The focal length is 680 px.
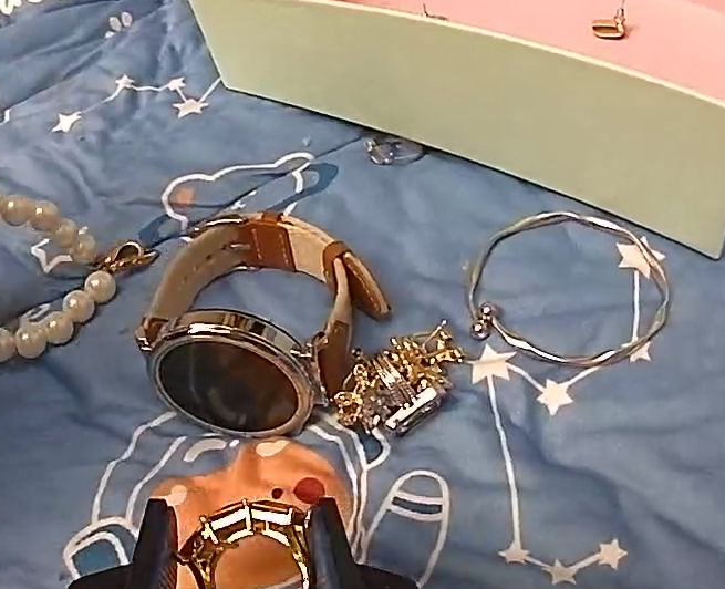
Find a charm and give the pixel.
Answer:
(401,388)

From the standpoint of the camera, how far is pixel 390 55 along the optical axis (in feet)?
0.65

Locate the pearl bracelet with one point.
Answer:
(19, 305)

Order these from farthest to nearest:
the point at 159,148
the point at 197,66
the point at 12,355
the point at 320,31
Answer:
1. the point at 197,66
2. the point at 159,148
3. the point at 320,31
4. the point at 12,355

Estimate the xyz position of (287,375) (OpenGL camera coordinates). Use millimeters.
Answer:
(-17, -18, -150)

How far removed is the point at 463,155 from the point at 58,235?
0.13 m

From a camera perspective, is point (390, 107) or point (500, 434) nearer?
point (500, 434)

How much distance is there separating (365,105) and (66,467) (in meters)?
0.15

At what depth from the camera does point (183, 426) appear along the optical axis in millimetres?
164

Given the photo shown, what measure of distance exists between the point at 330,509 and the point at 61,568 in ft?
0.24

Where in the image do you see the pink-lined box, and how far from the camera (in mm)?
[462, 72], 187 mm

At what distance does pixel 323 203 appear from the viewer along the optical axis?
0.21 m

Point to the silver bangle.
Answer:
[572, 293]

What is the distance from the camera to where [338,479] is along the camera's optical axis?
0.15 metres

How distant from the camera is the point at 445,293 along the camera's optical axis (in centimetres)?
18.2

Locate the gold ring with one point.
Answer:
(254, 565)

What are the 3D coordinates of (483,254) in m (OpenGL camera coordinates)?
(0.034, 0.011, -0.188)

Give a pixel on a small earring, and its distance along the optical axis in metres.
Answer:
[608, 24], 0.251 metres

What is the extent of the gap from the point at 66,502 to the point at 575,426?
12.3 centimetres

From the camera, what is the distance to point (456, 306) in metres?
0.18

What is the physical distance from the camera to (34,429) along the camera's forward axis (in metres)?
0.17

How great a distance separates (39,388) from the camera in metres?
0.18

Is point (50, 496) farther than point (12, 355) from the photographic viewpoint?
No
